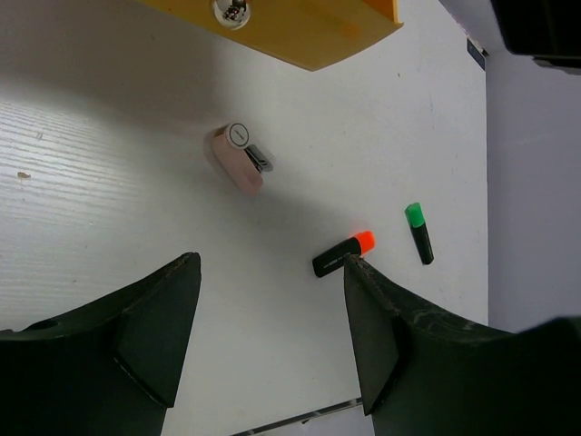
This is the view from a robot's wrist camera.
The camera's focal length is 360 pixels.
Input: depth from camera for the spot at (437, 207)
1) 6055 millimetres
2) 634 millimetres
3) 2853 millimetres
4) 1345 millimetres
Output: 2
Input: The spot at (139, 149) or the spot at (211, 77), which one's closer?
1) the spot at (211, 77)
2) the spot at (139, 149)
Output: 2
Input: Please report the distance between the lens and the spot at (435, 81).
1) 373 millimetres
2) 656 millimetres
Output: 2
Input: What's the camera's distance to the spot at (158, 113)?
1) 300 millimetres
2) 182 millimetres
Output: 1
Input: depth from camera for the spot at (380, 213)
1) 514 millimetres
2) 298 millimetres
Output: 1
